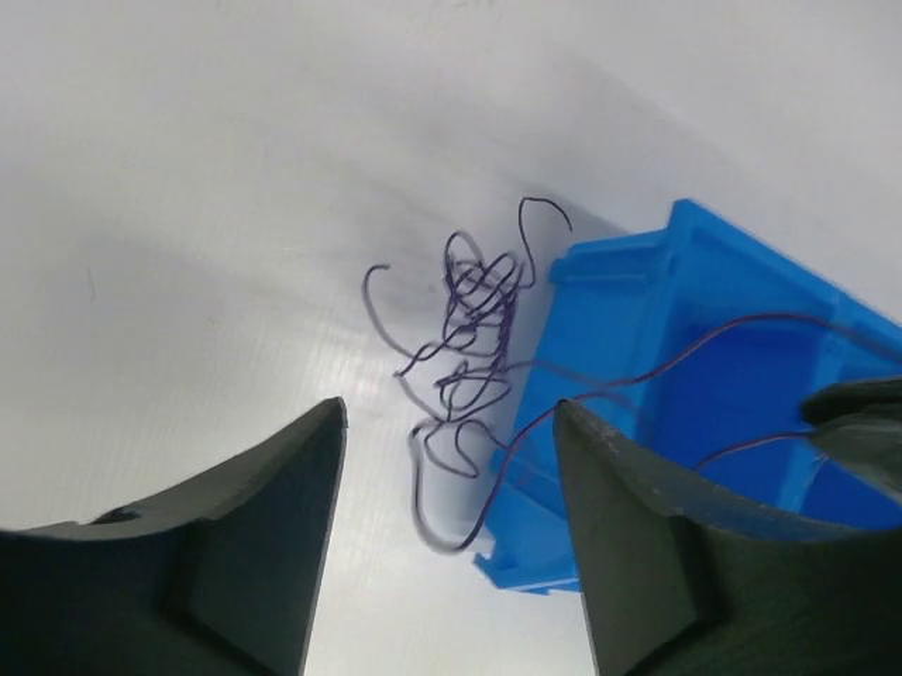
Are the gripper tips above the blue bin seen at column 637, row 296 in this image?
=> no
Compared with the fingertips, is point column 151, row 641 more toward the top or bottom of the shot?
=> bottom
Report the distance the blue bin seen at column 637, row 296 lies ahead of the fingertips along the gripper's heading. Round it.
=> approximately 13 cm
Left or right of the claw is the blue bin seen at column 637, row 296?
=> right
